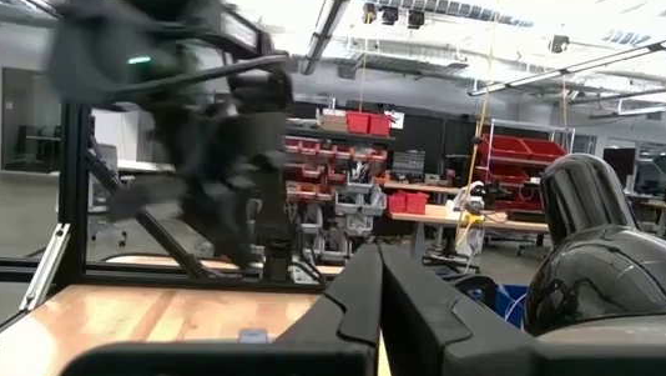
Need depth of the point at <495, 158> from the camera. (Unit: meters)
3.764 m
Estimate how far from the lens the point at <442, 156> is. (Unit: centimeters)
403.5 cm
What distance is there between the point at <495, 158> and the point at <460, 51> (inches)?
59.9 in
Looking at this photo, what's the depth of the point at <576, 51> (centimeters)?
453.3 cm
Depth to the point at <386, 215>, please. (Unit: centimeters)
241.4 cm
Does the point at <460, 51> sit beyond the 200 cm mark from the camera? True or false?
true
